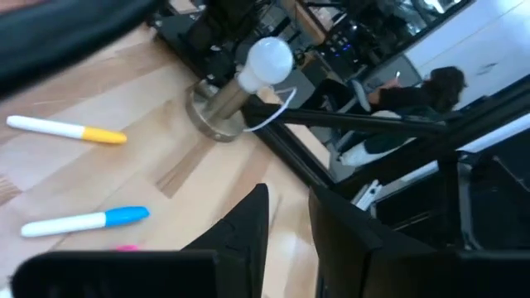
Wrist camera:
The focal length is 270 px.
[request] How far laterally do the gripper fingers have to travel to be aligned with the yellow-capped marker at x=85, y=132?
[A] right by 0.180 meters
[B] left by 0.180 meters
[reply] B
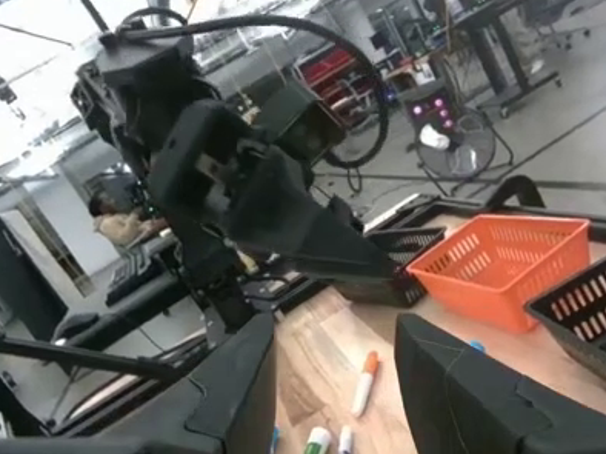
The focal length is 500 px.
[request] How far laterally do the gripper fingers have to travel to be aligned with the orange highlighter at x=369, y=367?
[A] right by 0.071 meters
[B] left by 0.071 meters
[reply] A
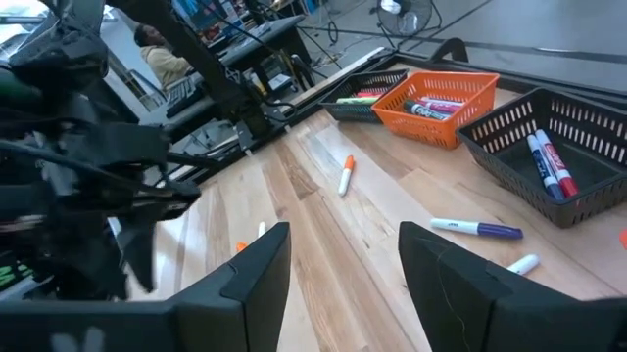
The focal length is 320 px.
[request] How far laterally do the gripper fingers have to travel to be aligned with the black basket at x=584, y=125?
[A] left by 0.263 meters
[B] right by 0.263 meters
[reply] B
